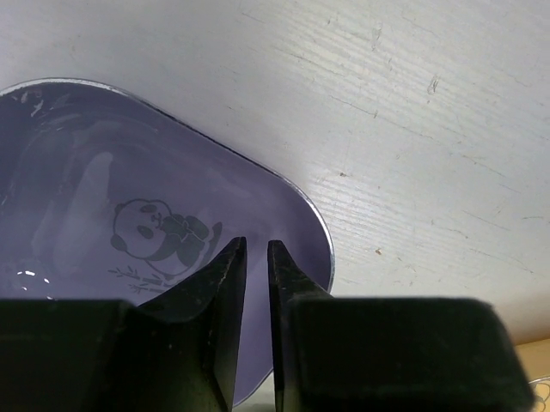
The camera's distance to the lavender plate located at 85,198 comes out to 0.15 meters.
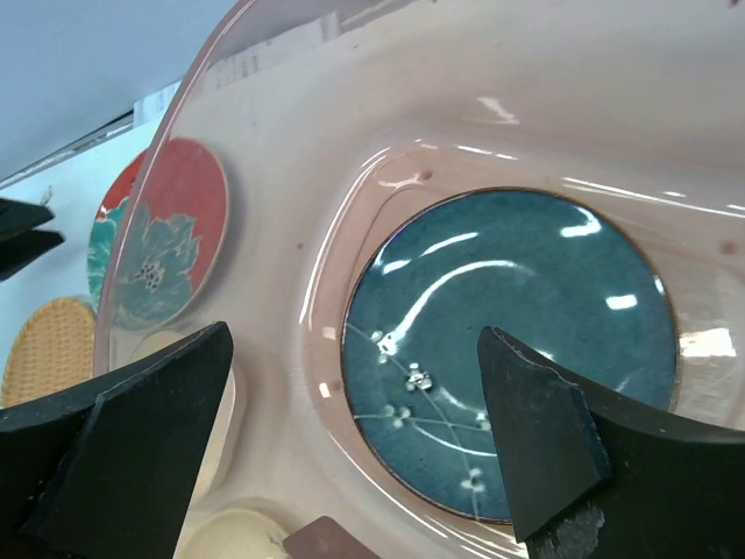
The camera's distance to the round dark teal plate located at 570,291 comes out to 0.28 meters.
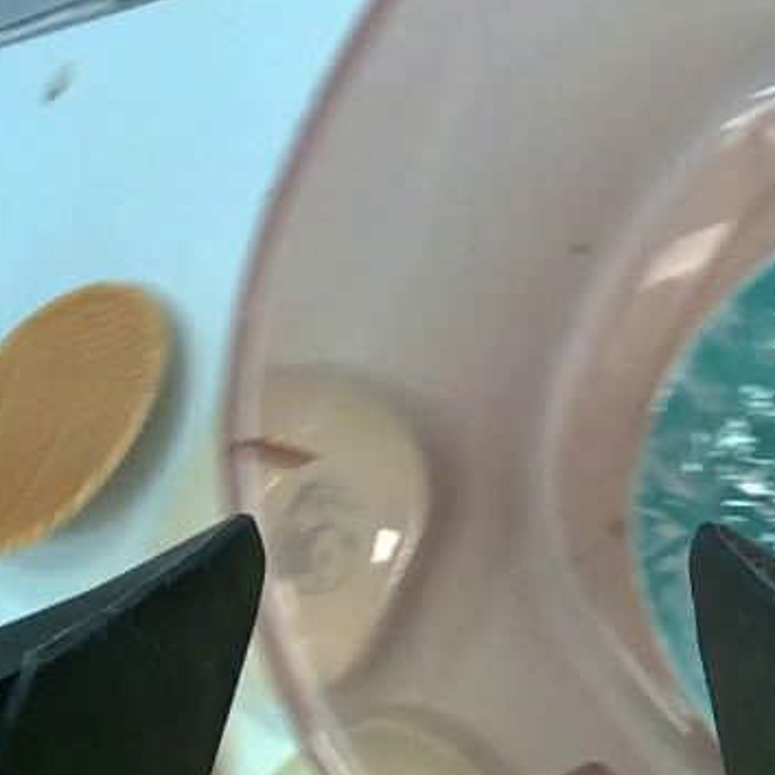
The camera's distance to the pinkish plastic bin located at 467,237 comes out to 0.42 meters.
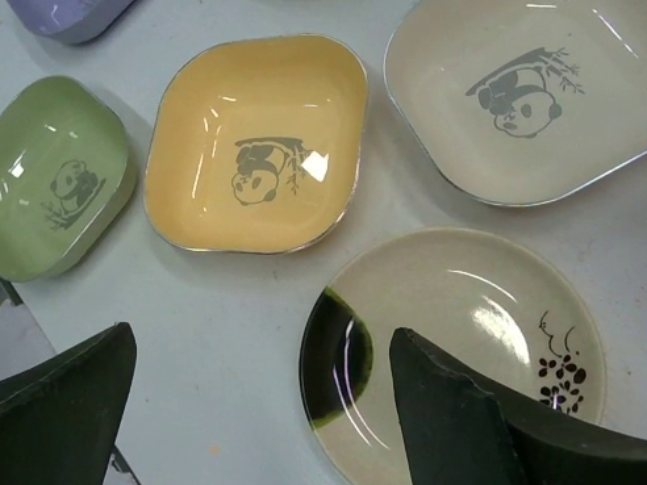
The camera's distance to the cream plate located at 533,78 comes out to 0.30 meters.
